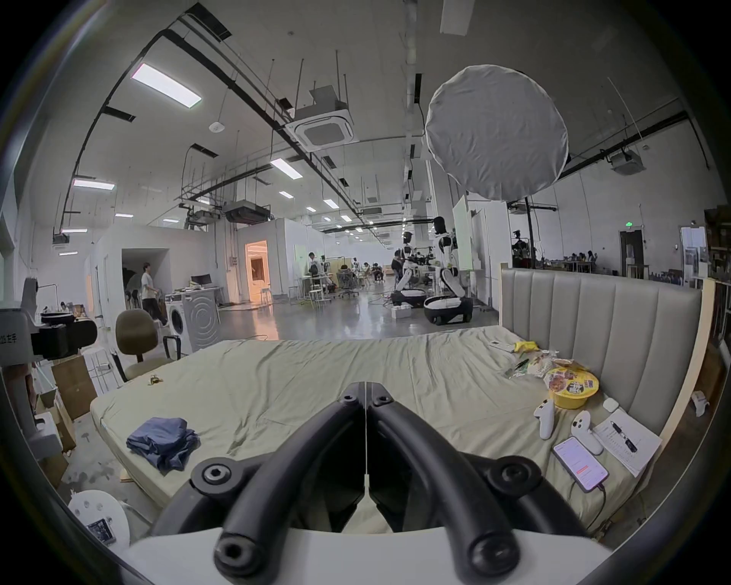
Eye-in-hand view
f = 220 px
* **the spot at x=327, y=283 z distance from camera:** 6698 millimetres
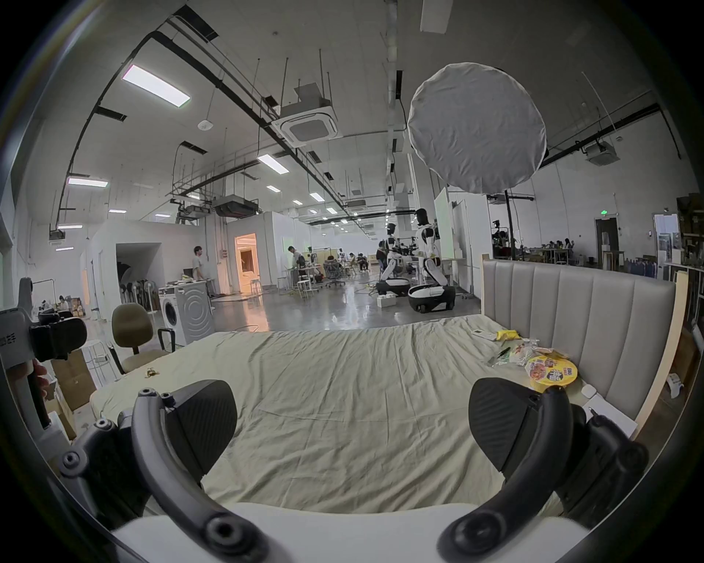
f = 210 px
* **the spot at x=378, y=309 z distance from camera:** 3616 millimetres
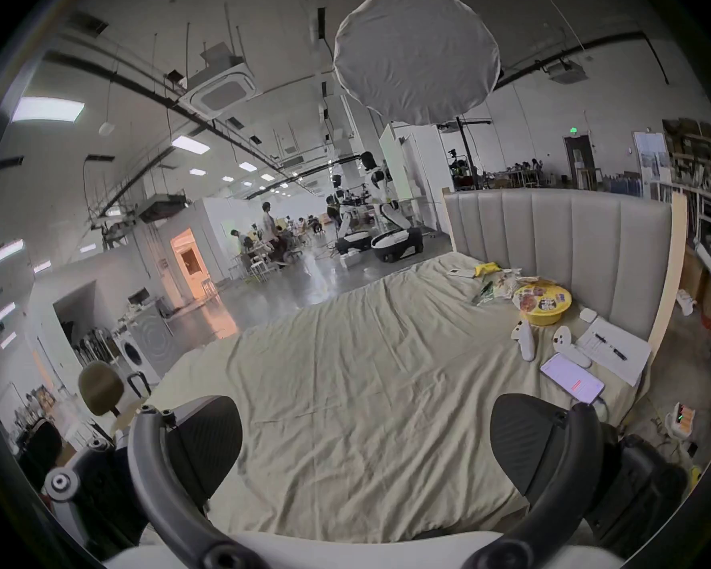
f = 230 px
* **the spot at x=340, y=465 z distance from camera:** 373 millimetres
